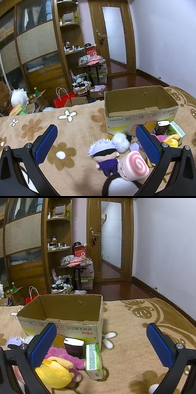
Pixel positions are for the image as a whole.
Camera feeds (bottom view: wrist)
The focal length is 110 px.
Which has the larger distance to the camera, the pink plush @ [65, 354] or the point at [131, 344]?
point at [131, 344]
Which one's nearer, the dark small carton @ [74, 348] or the yellow plush @ [53, 371]?
yellow plush
So which is further, the empty cardboard box @ [67, 325] or the green carton @ [93, 361]?
empty cardboard box
Estimate the camera's range to the point at [54, 289]. Use millimetres. No need to be exact. Number only.
1288
What's the camera depth reading for the point at [70, 269] in millimetres? No need to be exact. Number only.
1568
Please estimate how far the yellow plush @ [53, 371] lies from the dark small carton @ [74, 348]. Use millimetres. No need to be exact. Number only.
89
The point at [84, 241]: how much farther than the point at [151, 225] in millimetres? No need to be exact. Number only.
461
